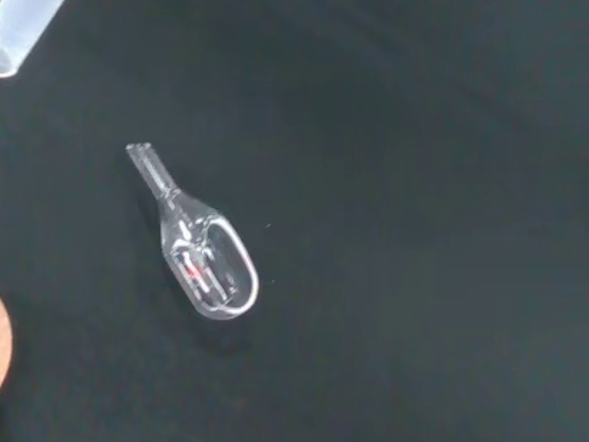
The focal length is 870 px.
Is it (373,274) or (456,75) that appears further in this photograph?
(456,75)

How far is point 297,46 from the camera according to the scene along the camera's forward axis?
1.991ft

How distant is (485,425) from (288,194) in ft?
0.570

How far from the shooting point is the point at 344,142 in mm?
578

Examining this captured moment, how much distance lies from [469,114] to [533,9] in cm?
24.3

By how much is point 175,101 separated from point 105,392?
0.632 feet

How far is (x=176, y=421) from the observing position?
0.390 meters

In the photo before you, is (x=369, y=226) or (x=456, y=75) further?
(x=456, y=75)

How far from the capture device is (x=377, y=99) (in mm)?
628

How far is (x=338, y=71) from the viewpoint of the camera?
62.0cm

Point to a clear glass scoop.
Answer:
[204,257]

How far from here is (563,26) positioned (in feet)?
2.936

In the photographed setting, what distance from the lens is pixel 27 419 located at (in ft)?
1.149

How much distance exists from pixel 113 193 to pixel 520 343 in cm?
28.5

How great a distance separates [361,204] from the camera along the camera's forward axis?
0.552 meters

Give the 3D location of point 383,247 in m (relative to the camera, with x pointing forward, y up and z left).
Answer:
(0.542, -0.016, -0.055)

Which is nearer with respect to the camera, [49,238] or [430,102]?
[49,238]

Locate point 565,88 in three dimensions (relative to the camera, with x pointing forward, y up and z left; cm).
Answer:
(81.9, 12.2, -24.7)
